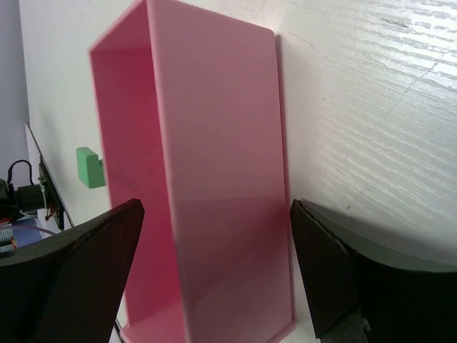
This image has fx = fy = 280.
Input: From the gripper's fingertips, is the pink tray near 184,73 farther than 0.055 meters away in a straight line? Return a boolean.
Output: true
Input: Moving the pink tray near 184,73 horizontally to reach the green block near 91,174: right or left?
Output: left
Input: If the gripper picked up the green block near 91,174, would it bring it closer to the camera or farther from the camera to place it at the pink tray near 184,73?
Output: closer
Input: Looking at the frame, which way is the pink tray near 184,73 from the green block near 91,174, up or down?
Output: up
